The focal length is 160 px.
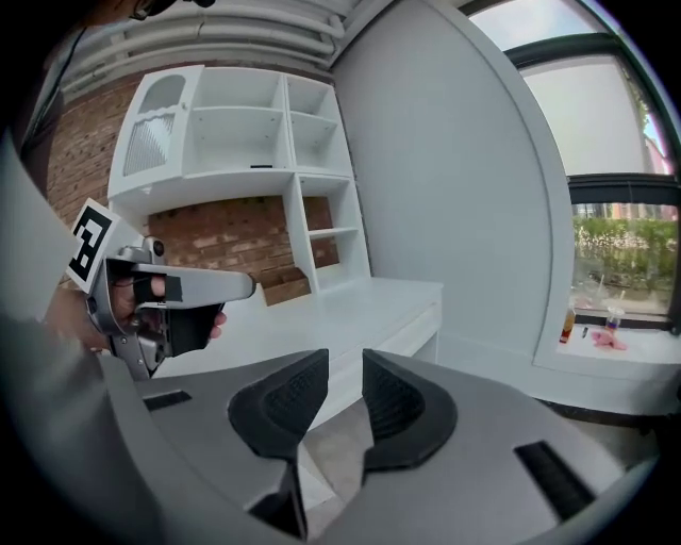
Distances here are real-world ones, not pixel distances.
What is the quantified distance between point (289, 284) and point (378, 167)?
901 mm

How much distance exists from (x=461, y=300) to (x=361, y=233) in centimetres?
61.8

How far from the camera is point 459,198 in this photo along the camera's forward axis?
24.13 inches

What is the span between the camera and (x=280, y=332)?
1.267ft

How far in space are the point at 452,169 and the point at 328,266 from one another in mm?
819

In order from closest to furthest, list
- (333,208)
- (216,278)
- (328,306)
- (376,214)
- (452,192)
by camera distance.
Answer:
(216,278)
(328,306)
(452,192)
(333,208)
(376,214)

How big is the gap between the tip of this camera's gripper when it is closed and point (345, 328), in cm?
28.0

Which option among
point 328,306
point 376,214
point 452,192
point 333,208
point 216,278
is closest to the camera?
point 216,278

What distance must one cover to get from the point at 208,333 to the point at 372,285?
1.925 feet

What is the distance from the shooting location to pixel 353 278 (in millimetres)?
798

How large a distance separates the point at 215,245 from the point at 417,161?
112.6 centimetres

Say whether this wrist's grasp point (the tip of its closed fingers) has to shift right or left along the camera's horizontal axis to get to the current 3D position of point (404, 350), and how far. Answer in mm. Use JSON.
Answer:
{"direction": "right", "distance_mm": 175}

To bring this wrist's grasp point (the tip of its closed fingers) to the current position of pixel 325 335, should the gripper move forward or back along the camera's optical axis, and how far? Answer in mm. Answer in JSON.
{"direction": "forward", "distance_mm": 244}

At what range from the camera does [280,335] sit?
1.219ft

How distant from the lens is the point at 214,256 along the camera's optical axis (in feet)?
2.18

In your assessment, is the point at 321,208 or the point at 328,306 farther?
the point at 321,208

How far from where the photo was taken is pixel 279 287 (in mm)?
615

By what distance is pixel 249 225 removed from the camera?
0.76 m

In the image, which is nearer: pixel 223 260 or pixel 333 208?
pixel 223 260

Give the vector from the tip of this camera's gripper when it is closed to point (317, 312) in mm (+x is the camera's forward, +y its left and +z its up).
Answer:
(376, 71, -79)

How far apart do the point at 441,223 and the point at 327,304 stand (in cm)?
67.5

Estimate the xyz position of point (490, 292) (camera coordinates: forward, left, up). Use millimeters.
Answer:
(583, -677, -104)

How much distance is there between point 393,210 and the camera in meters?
0.93

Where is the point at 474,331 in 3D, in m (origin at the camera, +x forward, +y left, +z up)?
(0.666, -0.679, -0.321)

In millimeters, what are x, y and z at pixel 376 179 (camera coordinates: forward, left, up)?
(973, -221, 599)

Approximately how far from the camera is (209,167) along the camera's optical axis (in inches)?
22.37

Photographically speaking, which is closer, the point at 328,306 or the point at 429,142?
the point at 328,306
